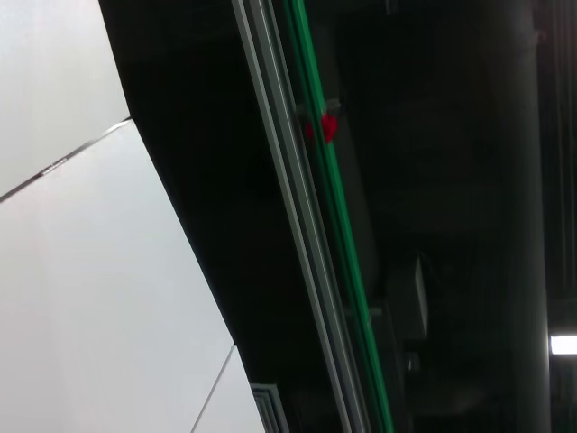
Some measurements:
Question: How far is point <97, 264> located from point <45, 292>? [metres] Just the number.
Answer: 0.08

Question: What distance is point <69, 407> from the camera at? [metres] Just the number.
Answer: 0.54

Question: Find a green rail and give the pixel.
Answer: <338, 234>

